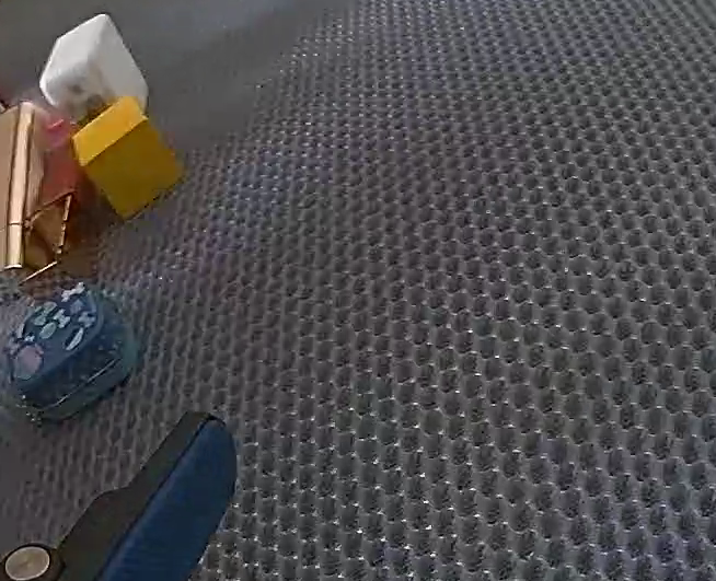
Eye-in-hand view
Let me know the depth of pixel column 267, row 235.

Approx. 20.0 centimeters

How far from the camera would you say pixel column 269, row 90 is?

Approx. 25.4 centimeters

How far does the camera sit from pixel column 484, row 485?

Approx. 12.8 centimeters

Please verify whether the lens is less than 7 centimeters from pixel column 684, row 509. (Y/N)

N

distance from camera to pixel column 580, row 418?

Approx. 12.7 centimeters

